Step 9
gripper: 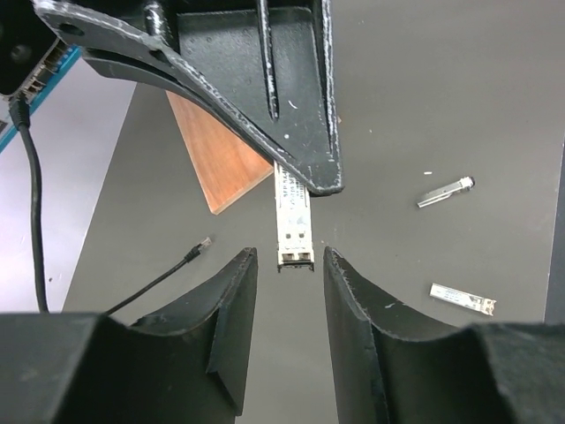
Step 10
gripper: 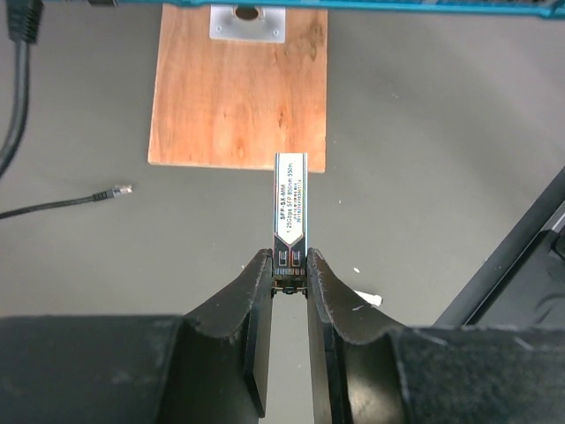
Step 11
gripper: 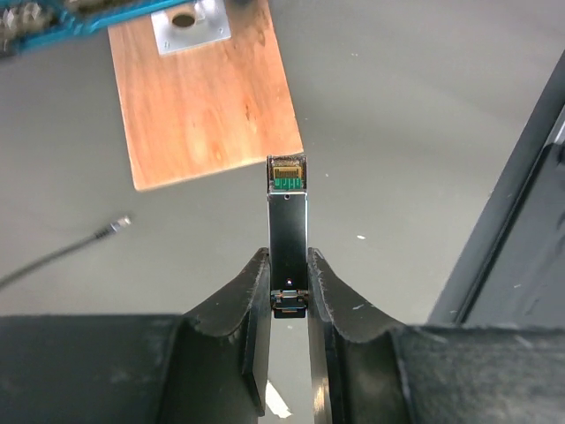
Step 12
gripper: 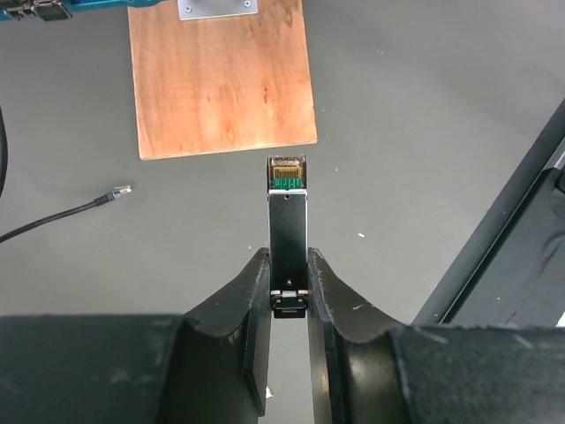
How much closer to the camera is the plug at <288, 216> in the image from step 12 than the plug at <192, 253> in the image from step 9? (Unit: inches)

14.0 inches.

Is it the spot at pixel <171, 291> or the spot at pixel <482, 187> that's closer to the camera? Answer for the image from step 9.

The spot at pixel <482, 187>.

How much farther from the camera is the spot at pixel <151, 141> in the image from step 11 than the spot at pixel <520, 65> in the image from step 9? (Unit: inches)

3.3 inches.

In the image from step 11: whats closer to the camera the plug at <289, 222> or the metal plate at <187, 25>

The plug.

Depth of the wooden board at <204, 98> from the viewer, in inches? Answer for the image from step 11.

~17.7 inches.

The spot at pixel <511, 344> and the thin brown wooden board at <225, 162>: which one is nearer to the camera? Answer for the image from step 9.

The spot at pixel <511, 344>.

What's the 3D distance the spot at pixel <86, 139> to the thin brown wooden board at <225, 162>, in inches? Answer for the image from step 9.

~12.3 inches.

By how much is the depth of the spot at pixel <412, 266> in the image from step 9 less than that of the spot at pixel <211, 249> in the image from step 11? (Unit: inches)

2.9 inches.

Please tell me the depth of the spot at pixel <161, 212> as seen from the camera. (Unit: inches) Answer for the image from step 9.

~22.3 inches.

